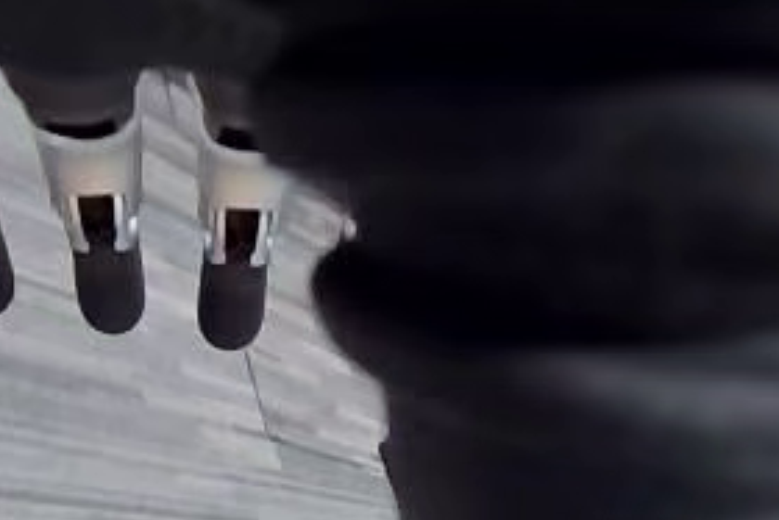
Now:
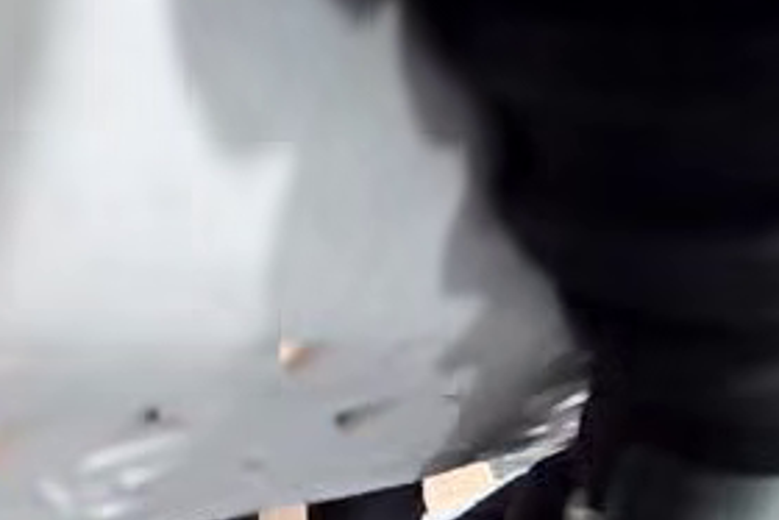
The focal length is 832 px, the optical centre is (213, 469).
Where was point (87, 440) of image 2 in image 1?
out of view
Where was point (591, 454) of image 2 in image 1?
on the gripper
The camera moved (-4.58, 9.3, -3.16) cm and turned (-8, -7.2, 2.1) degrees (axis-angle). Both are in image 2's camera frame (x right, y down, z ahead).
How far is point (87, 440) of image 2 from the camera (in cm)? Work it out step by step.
Same point in image 1: out of view, so can't triangulate
Estimated depth ≈ 7.0 cm
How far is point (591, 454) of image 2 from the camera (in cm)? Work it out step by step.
Same point in image 1: it moves with the camera, so can't triangulate
Estimated depth ≈ 7.4 cm
